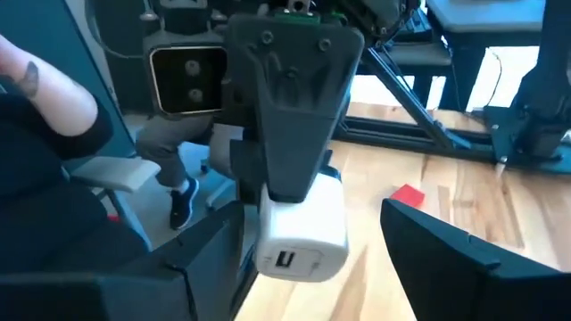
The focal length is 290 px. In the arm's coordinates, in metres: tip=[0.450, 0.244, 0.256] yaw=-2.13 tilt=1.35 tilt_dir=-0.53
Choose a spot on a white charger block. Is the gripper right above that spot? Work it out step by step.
White charger block: pixel (299, 227)
Spot straight below the gripper: (319, 209)
Gap right in the image ≈ -0.007 m
Gap up in the image ≈ -0.010 m
Image right, in the arm's axes = (cos(yaw), sin(yaw)) = (cos(-2.13), sin(-2.13)) = (-0.531, -0.848)
Image up, in the arm's axes = (-sin(yaw), cos(yaw)) = (0.848, -0.531)
Move = gap right × image right + gap up × image up = -0.007 × (-0.531, -0.848) + (-0.010) × (0.848, -0.531) = (-0.005, 0.011) m
Target = tip + move = (0.450, 0.244) + (-0.005, 0.011) = (0.445, 0.255) m
Distance to move = √((-0.005)² + 0.011²) = 0.012 m
Lined up (within 0.02 m)? 0.012 < 0.02, so yes
